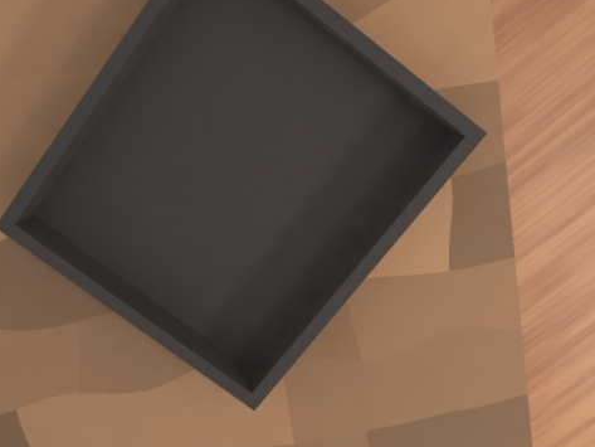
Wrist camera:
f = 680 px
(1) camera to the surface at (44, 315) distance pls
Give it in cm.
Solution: 37.5 centimetres
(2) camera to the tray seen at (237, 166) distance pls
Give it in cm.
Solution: 35.6 centimetres
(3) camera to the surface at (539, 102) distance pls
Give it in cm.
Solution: 35.6 centimetres
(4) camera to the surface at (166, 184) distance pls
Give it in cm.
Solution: 35.7 centimetres
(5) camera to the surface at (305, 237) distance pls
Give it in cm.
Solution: 36.5 centimetres
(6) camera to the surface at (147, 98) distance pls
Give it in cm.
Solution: 34.7 centimetres
